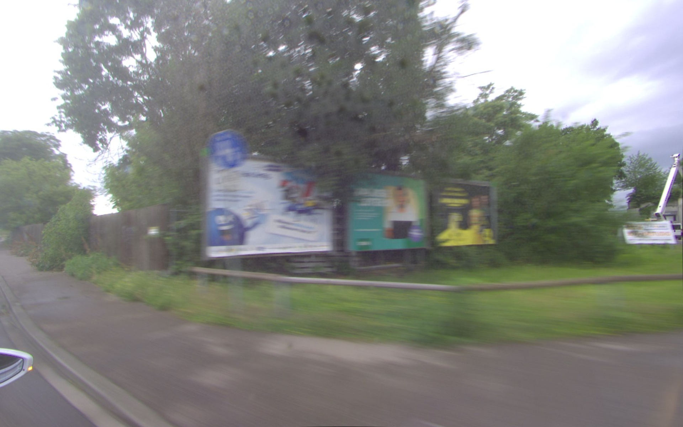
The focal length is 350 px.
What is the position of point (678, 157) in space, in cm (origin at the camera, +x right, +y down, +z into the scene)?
(5575, -1000, 5793)

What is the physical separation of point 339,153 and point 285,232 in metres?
2.62

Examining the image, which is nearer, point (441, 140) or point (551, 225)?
point (441, 140)

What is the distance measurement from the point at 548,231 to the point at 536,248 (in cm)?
84

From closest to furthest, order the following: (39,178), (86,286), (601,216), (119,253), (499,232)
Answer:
(86,286)
(119,253)
(601,216)
(499,232)
(39,178)

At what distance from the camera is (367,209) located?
1160 centimetres

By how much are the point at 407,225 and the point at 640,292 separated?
7031mm

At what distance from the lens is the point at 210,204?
28.4 ft

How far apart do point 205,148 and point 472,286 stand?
781cm

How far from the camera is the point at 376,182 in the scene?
39.0 ft

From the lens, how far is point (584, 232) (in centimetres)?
1499

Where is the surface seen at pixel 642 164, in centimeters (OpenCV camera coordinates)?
(5820, -1028, 6764)

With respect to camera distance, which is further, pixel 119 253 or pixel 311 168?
pixel 119 253

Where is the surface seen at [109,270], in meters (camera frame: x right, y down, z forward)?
(-6.05, 1.27, 9.10)

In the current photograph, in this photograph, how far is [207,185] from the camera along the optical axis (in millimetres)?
8645

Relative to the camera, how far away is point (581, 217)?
13709 mm

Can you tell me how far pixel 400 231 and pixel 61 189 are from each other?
3609 cm

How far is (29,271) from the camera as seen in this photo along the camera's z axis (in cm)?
1269

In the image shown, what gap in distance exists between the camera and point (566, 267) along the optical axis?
14161 millimetres

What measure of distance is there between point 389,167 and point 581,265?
877cm

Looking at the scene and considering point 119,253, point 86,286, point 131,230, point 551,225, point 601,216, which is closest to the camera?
point 86,286

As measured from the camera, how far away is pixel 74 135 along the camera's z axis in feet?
80.1

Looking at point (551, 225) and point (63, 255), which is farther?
point (551, 225)
